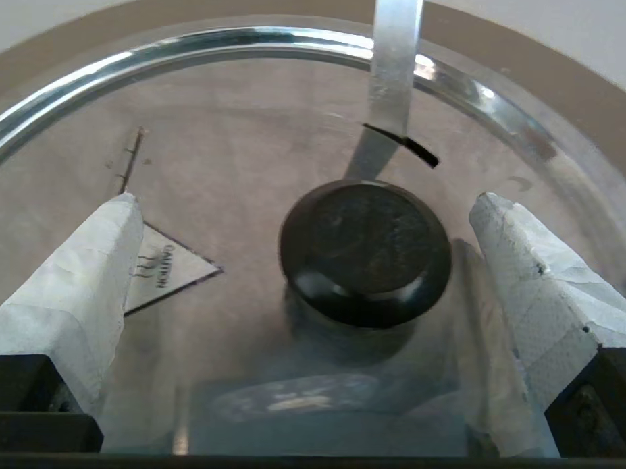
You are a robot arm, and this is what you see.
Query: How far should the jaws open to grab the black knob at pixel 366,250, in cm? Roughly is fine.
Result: About 4 centimetres
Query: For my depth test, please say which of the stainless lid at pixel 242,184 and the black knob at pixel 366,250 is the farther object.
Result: The stainless lid
